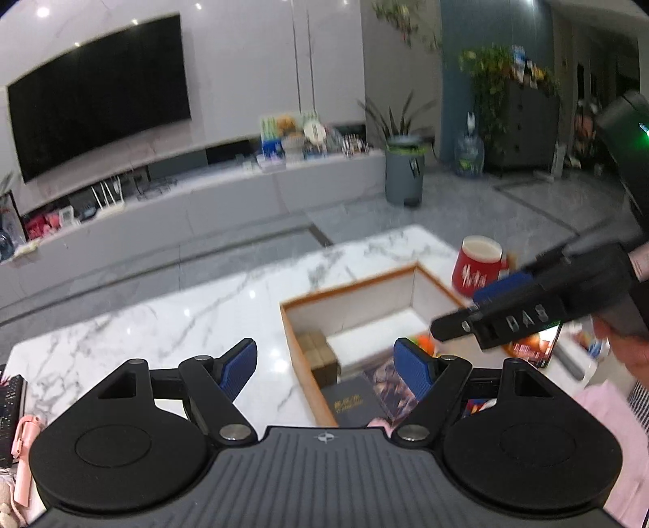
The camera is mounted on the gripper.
- Okay, how far behind the spot at (x=543, y=226) does the spot at (x=561, y=191) sit?
- around 0.61 meters
- Where in the image can you see the red mug?
- (x=479, y=268)
- What distance is the spot at (x=491, y=377) from the camera at?
- around 0.09 meters
